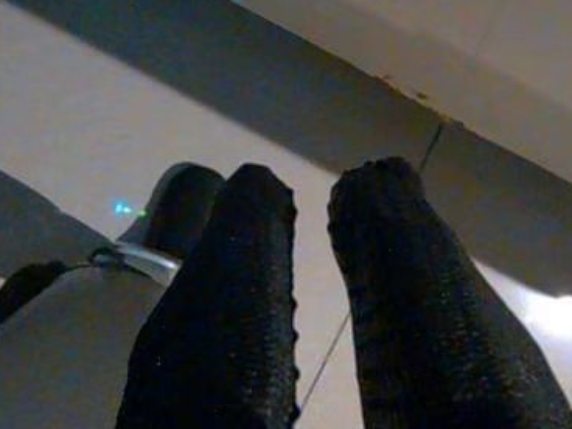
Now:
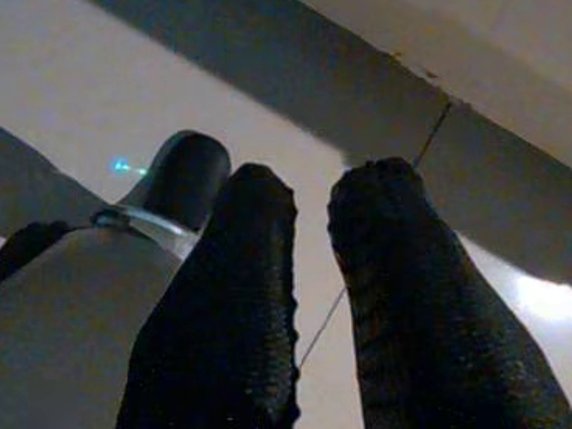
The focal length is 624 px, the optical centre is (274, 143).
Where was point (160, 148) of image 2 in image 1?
[158, 182]
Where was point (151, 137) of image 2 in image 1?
[149, 173]
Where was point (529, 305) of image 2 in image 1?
[538, 320]
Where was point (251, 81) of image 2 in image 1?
[246, 112]
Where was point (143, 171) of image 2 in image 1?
[142, 209]
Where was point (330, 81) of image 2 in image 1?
[324, 108]
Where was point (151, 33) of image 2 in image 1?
[146, 70]
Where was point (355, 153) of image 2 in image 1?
hidden
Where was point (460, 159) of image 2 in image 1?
[458, 178]
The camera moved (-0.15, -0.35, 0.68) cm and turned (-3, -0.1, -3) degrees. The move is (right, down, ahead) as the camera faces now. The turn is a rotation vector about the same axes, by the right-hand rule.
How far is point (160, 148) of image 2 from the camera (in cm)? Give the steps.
Same point in image 1: (158, 182)
Lens distortion: small
Corrected for the turn = (158, 182) rotated by (3, 0.1, 3) degrees = (158, 143)
Parallax in y = 143 - 148 = -5 px, too small to triangulate
Depth: about 60.9 cm
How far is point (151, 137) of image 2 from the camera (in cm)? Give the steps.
Same point in image 1: (149, 173)
Lens distortion: small
Corrected for the turn = (149, 173) rotated by (3, 0.1, 3) degrees = (150, 134)
Parallax in y = 134 - 137 = -3 px, too small to triangulate
Depth: about 60.8 cm
